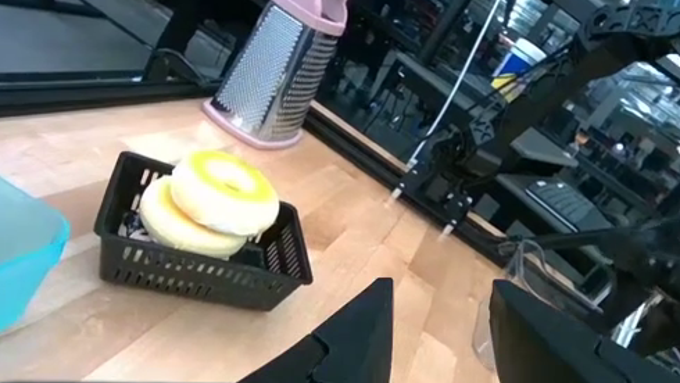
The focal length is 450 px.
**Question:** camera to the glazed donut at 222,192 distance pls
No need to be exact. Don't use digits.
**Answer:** three hundred twenty-seven millimetres

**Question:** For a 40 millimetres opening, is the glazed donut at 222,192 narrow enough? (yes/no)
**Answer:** no

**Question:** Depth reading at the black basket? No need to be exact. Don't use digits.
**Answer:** three hundred fifty millimetres

